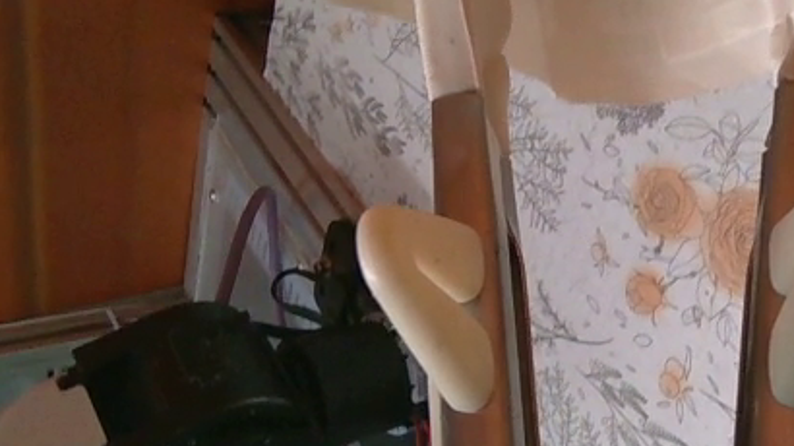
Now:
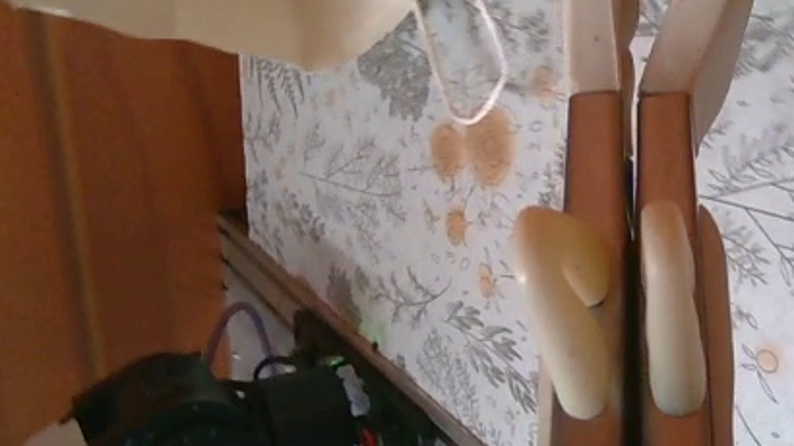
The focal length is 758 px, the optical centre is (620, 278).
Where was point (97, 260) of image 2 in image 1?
[50, 50]
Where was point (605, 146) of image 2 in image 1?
moved
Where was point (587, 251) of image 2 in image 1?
moved
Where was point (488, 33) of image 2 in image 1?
out of view
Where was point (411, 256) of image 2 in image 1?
[549, 274]
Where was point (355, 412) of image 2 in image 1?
[414, 396]
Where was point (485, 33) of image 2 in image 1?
out of view
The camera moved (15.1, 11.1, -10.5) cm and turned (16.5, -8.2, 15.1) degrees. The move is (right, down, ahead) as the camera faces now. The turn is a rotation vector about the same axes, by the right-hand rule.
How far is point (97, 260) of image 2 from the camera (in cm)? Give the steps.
Match in image 1: (50, 50)
Lens distortion: too large to triangulate
Estimated depth: about 65.9 cm
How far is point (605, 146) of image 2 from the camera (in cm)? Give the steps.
Match in image 1: it moved, so can't triangulate
Estimated depth: about 9.2 cm
